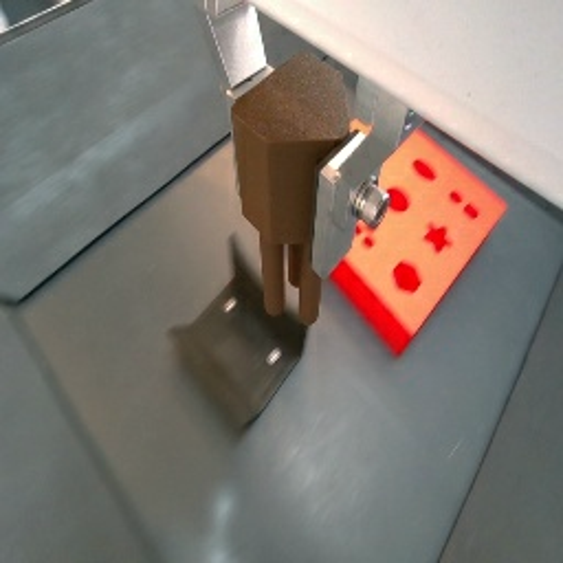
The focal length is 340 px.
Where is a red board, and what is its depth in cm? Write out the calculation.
Location: (396, 273)
Endpoints: (359, 306), (461, 165)
Apparent size = sqrt((461 - 359)^2 + (306 - 165)^2) = 174 px
Actual size ≈ 23.6 cm
Depth = focal length * actual size / apparent size = 340 * 23.6 / 174 = 46.1 cm
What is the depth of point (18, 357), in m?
0.389
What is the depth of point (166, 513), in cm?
34.9
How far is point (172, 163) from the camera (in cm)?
52.9
